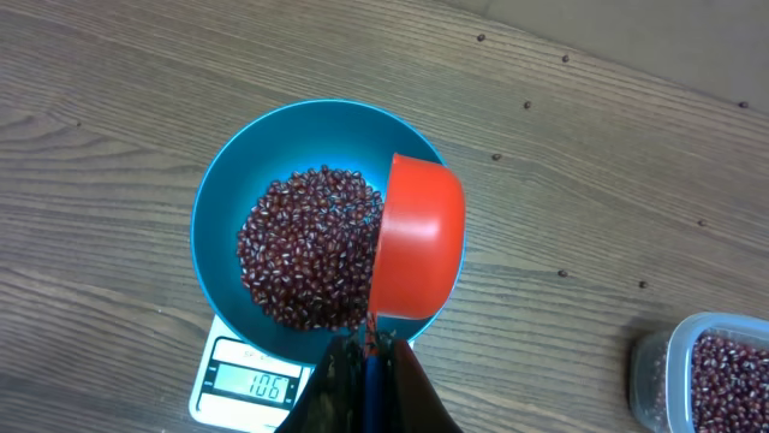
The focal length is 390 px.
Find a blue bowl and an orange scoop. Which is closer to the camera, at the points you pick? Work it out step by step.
Blue bowl: pixel (338, 132), depth ≈ 28.7 cm
Orange scoop: pixel (417, 260), depth ≈ 12.7 cm
Comparison: 12.7 < 28.7
Answer: orange scoop
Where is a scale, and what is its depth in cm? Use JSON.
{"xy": [249, 384], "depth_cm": 28.6}
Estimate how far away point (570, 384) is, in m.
0.338
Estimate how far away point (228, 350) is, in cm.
28.6
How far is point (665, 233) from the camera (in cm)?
38.9
